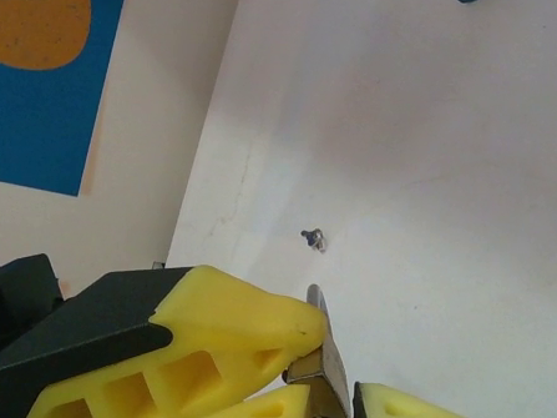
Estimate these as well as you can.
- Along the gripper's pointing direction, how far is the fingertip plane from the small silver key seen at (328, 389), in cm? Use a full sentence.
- Along the tool axis, the small silver key seen at (328, 389) sits beyond the tool tip by 0.7 centimeters.
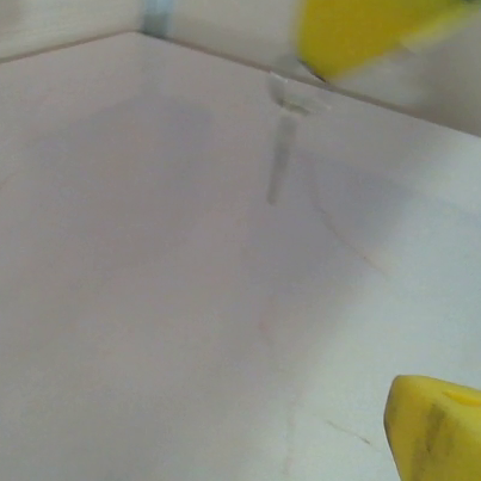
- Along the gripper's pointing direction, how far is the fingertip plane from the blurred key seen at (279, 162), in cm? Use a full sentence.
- Along the tool axis, the blurred key seen at (279, 162) sits beyond the tool tip by 33.8 centimeters.
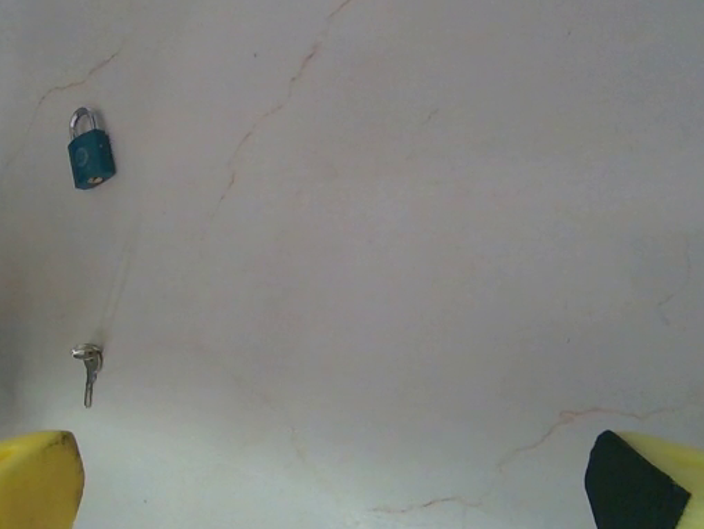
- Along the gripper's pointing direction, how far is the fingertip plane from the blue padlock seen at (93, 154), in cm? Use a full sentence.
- Along the tool axis, the blue padlock seen at (93, 154) sits beyond the tool tip by 20.7 centimeters.
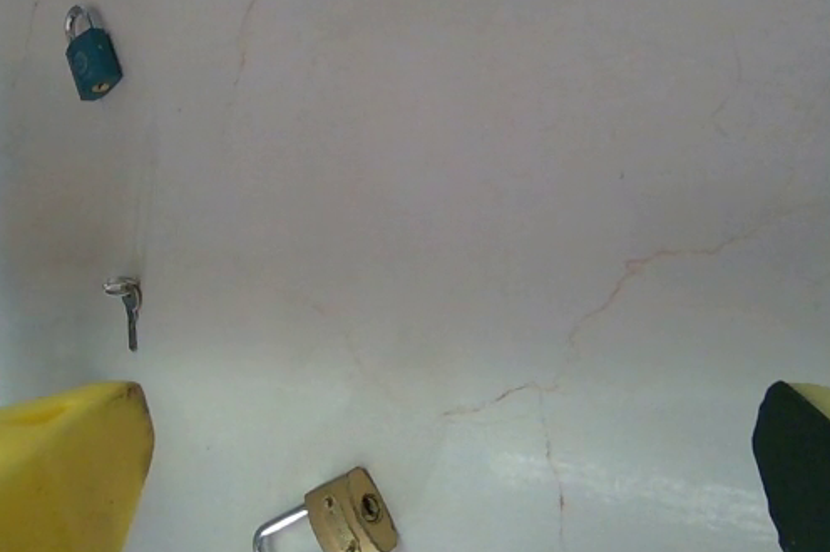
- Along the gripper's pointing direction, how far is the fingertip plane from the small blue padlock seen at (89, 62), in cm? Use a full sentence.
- Along the tool axis, the small blue padlock seen at (89, 62) sits beyond the tool tip by 21.3 centimeters.
